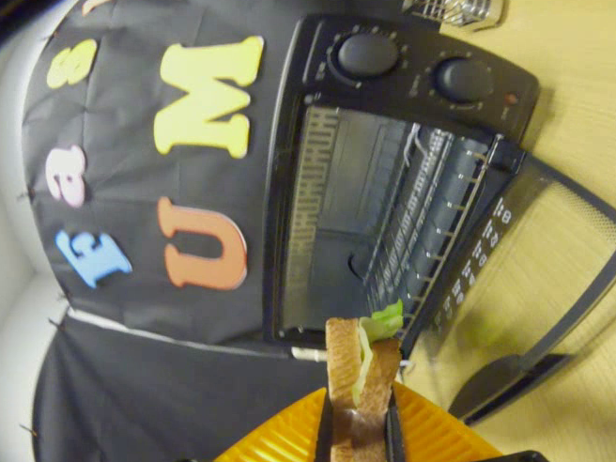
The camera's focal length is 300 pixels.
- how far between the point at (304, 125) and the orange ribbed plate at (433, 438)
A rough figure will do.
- 0.20 meters
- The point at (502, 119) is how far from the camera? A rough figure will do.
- 0.17 meters
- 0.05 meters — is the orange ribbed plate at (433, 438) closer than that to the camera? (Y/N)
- N
